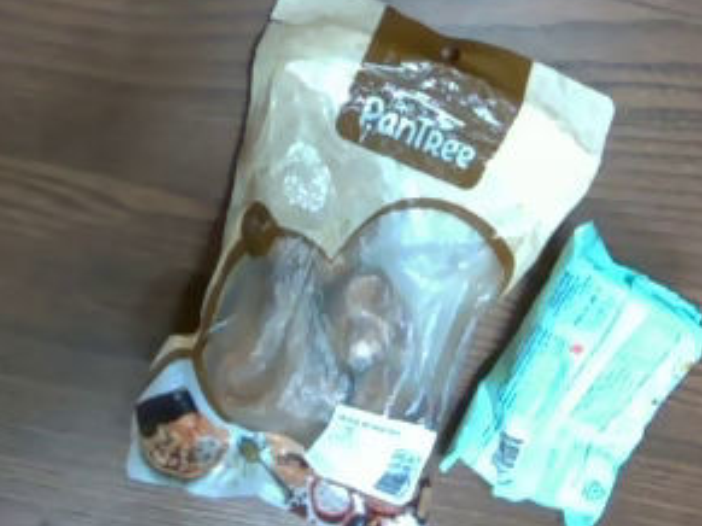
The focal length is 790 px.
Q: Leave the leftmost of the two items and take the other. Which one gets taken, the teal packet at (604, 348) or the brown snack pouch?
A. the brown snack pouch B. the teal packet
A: B. the teal packet
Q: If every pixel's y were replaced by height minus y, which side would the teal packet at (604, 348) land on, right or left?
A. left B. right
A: B. right
